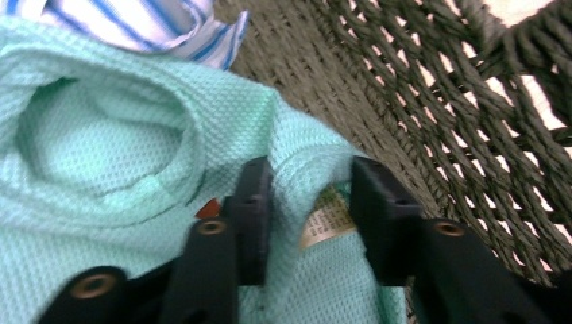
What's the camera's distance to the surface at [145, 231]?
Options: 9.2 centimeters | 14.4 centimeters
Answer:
9.2 centimeters
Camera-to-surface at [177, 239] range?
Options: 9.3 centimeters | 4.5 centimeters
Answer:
9.3 centimeters
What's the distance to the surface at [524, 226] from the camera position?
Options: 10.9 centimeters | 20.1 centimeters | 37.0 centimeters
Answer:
10.9 centimeters
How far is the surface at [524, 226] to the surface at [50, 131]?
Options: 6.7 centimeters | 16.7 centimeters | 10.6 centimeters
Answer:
16.7 centimeters
